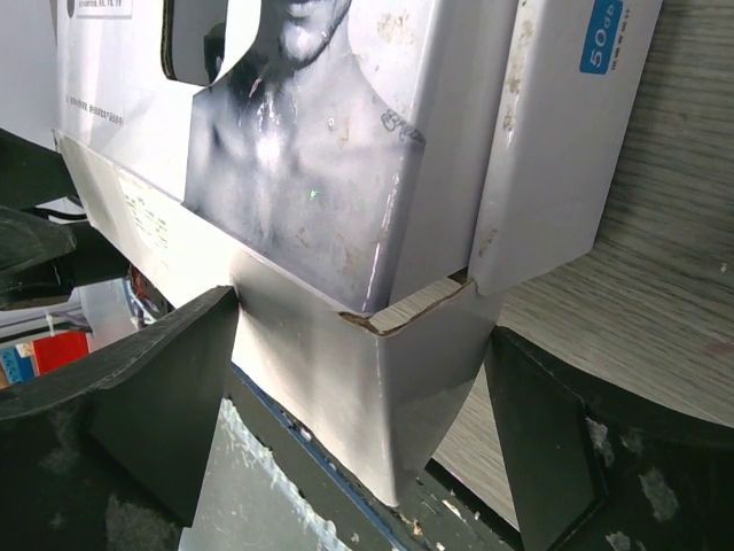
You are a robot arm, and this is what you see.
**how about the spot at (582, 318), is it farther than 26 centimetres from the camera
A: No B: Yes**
A: No

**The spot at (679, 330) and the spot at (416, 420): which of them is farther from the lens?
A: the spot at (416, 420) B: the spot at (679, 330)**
B: the spot at (679, 330)

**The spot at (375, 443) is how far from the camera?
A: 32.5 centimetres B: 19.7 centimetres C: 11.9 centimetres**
C: 11.9 centimetres

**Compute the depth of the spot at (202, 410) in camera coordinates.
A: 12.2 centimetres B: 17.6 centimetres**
A: 12.2 centimetres

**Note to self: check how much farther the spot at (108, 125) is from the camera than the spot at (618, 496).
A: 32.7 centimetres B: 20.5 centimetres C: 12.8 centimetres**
C: 12.8 centimetres

